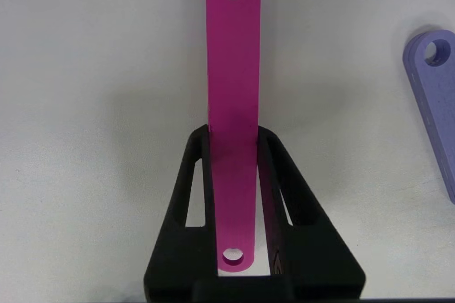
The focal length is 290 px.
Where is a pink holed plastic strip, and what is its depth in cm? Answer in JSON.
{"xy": [231, 13], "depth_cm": 9.8}
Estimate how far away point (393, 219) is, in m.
0.140
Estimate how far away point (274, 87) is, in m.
0.124
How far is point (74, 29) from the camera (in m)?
0.119
